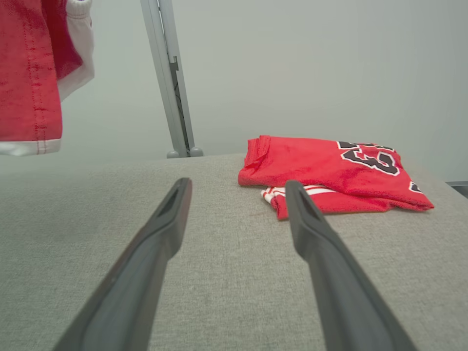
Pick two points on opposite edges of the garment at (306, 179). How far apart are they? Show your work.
Real size ~ 22.1 cm
Edge pixels: (238, 175), (418, 187)
Size in the image = sqrt((418 - 238)**2 + (187 - 175)**2) = 180 px
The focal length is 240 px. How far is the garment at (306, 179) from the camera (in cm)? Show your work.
Depth = focal length * real size / size in the image = 240 * 22.1 / 180 = 29.5 cm
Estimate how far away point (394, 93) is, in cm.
64.6
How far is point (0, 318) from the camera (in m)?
0.183
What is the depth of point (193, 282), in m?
0.204
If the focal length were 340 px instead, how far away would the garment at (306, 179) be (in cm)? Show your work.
Depth = focal length * real size / size in the image = 340 * 22.1 / 180 = 41.7 cm
